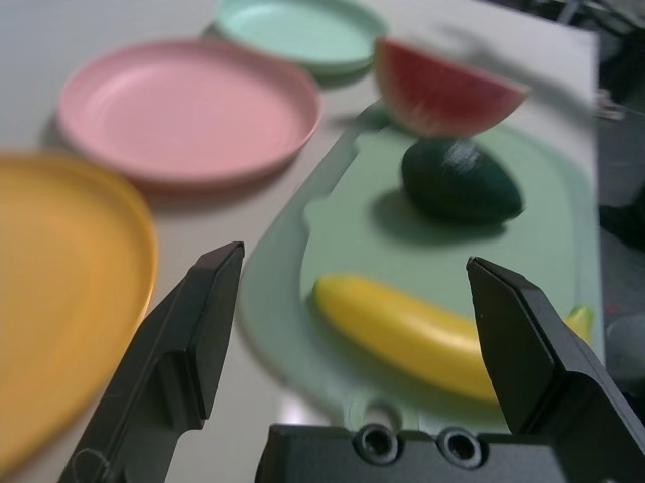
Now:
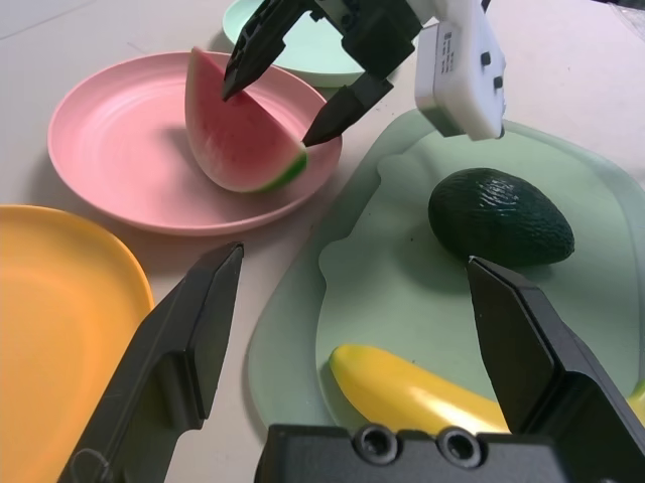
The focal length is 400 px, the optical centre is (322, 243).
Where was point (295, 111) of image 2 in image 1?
[283, 92]
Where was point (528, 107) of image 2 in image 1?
hidden
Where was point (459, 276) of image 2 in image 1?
[425, 234]
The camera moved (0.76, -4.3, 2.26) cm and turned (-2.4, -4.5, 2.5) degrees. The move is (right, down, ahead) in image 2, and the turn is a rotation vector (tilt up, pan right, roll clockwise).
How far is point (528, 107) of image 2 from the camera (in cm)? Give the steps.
Match in image 1: hidden, so can't triangulate
Estimated depth ~ 38.1 cm
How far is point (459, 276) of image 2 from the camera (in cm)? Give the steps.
Match in image 1: (425, 234)
Lens distortion: small
Without the rotation = (425, 234) rotated by (2.4, 4.5, -2.5) degrees = (459, 211)
Parallax in y = 211 - 276 = -65 px
Pixels from centre = 211 - 243 = -32 px
Depth = (focal length * move down - pixels from centre * move ahead) / parallax = (400 * (-4.3) - (-32) * 2.26) / (-65) = (-1720 - (-72.32)) / (-65) = -1647.68 / (-65) = 25.3 cm
